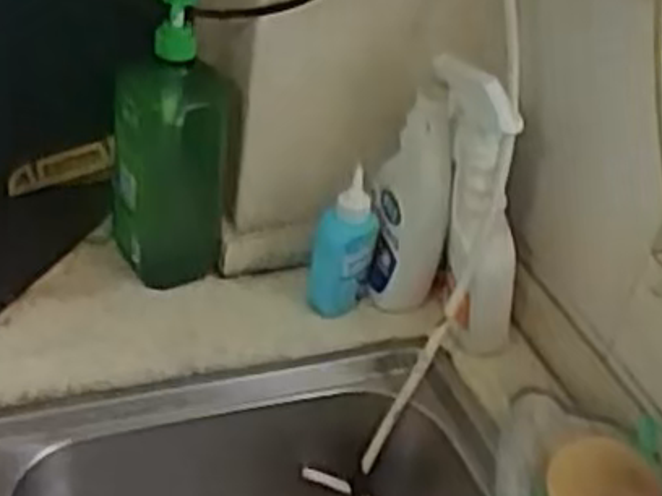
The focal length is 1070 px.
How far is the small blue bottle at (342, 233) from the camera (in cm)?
97.0
